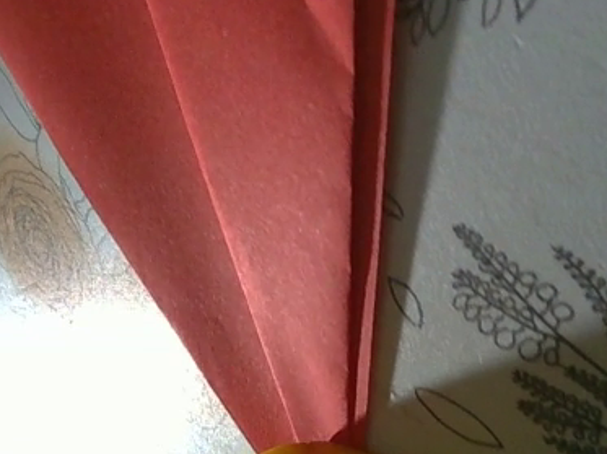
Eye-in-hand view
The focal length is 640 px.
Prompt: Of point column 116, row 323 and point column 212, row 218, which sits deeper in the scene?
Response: point column 116, row 323

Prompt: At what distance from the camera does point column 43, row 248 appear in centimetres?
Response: 12.9

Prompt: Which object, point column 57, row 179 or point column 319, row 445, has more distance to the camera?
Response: point column 57, row 179

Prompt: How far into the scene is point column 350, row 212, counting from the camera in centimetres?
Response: 7.4

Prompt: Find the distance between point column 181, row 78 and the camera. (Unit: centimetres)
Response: 8.3

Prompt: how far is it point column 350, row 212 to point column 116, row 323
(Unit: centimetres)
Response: 6.5

